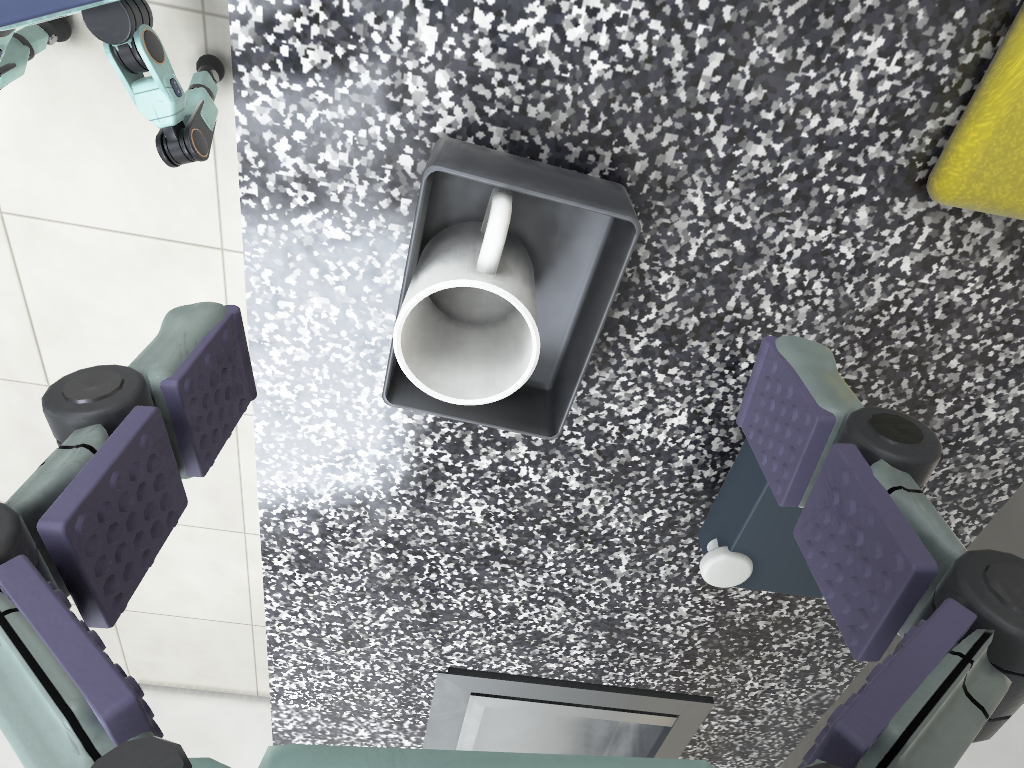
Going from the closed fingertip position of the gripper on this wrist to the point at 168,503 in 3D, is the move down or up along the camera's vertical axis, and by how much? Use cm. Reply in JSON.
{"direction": "down", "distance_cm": 2.4}

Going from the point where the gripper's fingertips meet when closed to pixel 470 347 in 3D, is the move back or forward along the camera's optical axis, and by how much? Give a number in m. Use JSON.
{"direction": "forward", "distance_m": 0.280}

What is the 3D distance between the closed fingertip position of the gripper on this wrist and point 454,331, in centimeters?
29.4

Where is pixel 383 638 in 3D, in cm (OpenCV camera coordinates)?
(-13.1, 26.0, 66.7)

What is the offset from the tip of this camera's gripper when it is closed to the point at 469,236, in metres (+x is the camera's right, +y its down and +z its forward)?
(-0.023, -0.082, 0.243)

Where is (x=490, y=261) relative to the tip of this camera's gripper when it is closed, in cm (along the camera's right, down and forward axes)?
(-0.9, -5.9, 19.8)

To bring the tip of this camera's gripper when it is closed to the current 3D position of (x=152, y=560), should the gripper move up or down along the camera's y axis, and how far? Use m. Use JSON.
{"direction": "down", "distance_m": 0.033}

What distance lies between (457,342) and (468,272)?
0.09 meters

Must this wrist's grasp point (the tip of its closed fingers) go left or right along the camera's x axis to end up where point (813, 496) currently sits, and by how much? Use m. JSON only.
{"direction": "right", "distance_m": 0.054}

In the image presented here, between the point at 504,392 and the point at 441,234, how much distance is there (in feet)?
0.35

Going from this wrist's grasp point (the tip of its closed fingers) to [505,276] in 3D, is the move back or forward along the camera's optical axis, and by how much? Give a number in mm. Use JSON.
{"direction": "forward", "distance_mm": 210}

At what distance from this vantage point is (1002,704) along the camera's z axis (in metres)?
0.08

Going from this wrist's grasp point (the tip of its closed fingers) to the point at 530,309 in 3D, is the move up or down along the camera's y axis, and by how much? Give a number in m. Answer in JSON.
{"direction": "up", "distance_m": 0.035}

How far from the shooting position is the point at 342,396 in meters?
0.49

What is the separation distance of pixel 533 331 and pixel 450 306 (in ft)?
0.34

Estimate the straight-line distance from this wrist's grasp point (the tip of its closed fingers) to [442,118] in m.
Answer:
0.28

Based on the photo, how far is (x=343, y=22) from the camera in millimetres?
350

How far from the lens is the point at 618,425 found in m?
0.51

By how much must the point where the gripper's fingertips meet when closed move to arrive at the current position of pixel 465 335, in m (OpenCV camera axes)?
(-0.029, -0.028, 0.291)

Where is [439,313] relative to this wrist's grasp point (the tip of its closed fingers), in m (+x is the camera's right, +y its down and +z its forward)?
(-0.046, -0.042, 0.295)
